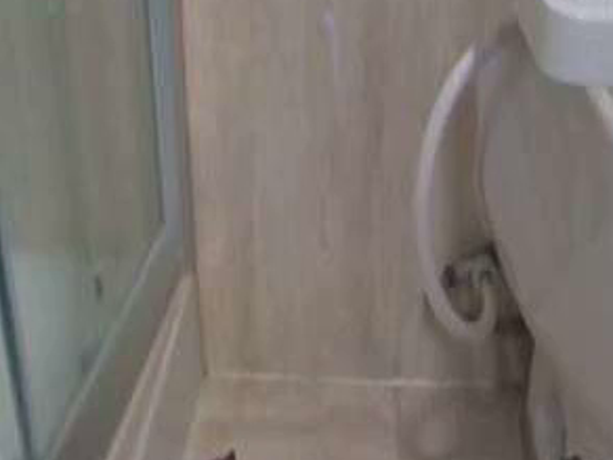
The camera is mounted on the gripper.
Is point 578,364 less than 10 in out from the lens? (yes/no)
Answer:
No.
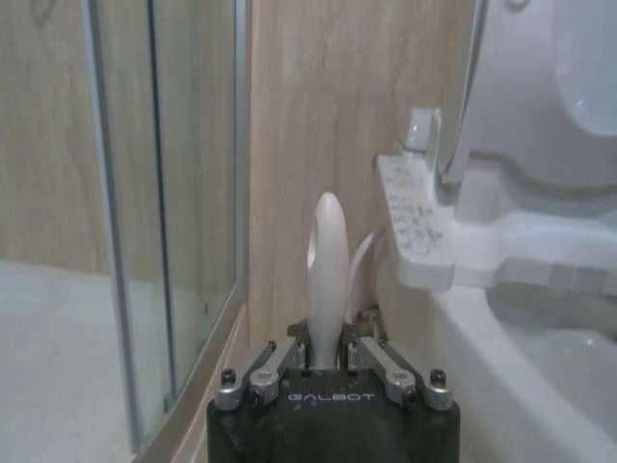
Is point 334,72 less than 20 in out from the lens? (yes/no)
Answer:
No.
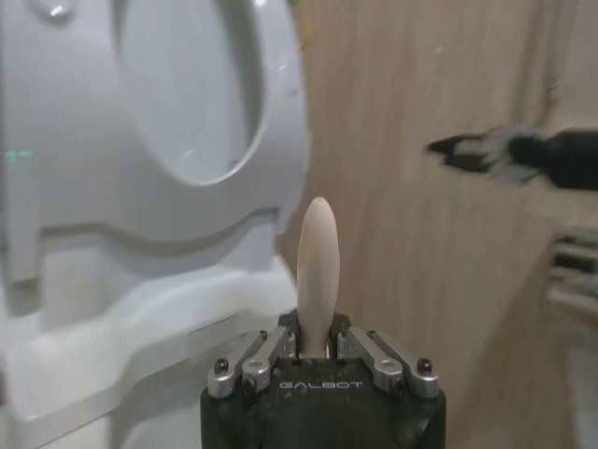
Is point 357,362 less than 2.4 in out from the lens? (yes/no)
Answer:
No.
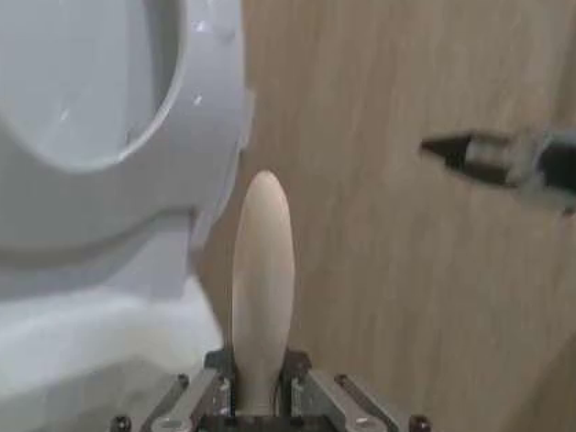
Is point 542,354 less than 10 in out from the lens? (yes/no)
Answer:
No.
